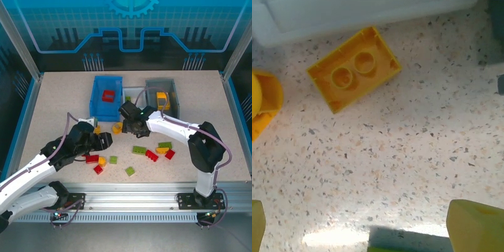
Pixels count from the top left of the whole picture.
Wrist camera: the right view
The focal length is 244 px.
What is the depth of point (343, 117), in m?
0.168
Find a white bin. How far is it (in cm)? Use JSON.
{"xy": [357, 2], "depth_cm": 12.4}
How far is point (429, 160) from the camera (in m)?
0.162
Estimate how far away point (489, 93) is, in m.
0.152
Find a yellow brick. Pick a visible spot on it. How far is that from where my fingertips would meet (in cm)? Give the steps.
Where the fingertips would meet: at (355, 212), depth: about 9.3 cm
Yellow brick: at (354, 69), depth: about 14.5 cm
Forward = object depth - fingertip depth = 14.5 - 9.3 = 5.2 cm
Right of the fingertips: about 0.0 cm
Down from the fingertips: about -6.6 cm
Total distance = sqrt(forward^2 + right^2 + down^2) = sqrt(5.2^2 + 0.0^2 + (-6.6)^2) = 8.4 cm
